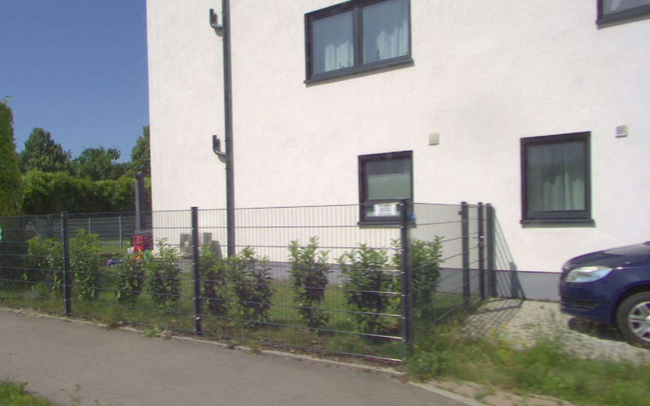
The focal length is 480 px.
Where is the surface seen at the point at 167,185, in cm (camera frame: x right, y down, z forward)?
(-396, -42, 1175)

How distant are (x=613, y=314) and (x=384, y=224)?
435 centimetres

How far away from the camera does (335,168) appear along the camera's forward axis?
31.4ft

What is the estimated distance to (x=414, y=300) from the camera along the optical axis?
4.53m

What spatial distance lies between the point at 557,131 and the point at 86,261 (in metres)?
7.53

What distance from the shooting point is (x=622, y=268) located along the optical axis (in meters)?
5.29

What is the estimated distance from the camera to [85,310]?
6671 millimetres

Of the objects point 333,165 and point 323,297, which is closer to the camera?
point 323,297

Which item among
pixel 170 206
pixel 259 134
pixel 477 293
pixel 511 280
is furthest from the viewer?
pixel 170 206

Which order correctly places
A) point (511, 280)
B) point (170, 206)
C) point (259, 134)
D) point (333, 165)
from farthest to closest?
point (170, 206), point (259, 134), point (333, 165), point (511, 280)

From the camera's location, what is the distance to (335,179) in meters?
9.56

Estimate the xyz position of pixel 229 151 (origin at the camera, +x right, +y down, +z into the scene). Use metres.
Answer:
(-2.14, -1.11, 10.63)

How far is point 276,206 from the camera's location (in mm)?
10198

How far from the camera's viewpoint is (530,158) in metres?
8.06

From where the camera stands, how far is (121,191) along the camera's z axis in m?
32.1

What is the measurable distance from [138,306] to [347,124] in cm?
507

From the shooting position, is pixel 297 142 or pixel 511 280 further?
pixel 297 142

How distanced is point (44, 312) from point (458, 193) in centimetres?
692

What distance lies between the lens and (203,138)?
11170 millimetres

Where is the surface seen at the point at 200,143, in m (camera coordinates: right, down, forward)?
(-2.96, -1.35, 11.21)

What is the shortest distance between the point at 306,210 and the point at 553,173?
174 inches

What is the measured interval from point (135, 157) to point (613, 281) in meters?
63.6

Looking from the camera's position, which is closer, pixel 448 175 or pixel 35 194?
pixel 448 175
